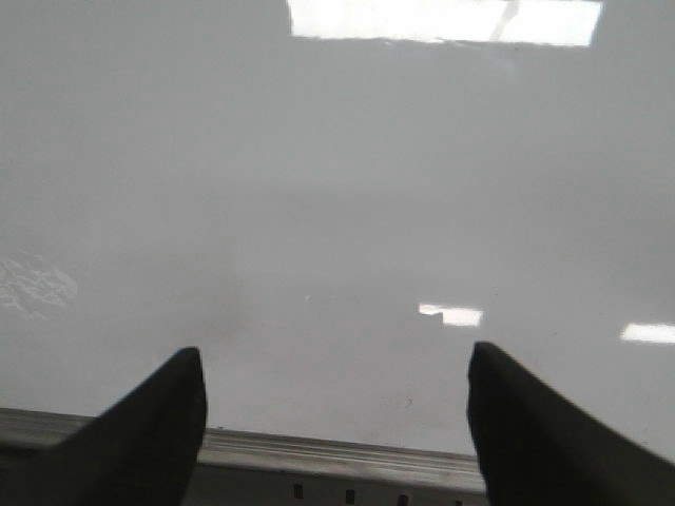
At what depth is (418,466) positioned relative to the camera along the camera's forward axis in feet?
0.924

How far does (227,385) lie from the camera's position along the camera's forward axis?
291 mm

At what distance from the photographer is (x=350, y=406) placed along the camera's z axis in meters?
0.286

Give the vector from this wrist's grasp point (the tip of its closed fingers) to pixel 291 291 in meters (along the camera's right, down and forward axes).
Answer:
(-0.029, -0.004, 0.172)

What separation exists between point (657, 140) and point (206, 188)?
24.7 centimetres

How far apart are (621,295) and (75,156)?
31.2 centimetres

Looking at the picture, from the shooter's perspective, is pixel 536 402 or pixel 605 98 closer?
pixel 536 402

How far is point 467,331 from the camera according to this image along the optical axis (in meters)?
0.284

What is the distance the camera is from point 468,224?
284mm

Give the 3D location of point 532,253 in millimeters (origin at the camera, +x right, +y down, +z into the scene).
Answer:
(104, 6, 282)

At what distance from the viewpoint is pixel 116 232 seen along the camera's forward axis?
29.5 cm

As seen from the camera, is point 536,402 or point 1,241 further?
point 1,241

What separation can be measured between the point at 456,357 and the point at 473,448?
0.050m

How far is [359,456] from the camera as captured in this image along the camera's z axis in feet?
0.932

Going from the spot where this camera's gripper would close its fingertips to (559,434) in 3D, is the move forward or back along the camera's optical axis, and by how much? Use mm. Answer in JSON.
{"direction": "back", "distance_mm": 39}

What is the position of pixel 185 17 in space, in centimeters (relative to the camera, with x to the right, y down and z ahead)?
(-8.8, -12.6, 29.3)

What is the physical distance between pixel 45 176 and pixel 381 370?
0.721 ft

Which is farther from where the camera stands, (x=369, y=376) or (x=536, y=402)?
(x=369, y=376)

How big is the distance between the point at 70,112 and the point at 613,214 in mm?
307

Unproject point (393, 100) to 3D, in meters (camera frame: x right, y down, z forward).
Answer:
(0.029, -0.078, 0.286)

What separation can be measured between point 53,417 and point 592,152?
1.097ft

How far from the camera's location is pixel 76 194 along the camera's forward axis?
0.297 metres

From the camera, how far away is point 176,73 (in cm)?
29.4

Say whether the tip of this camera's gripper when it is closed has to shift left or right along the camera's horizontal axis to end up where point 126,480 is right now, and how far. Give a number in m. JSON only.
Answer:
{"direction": "left", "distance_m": 0.031}

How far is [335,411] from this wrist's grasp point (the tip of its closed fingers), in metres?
0.181
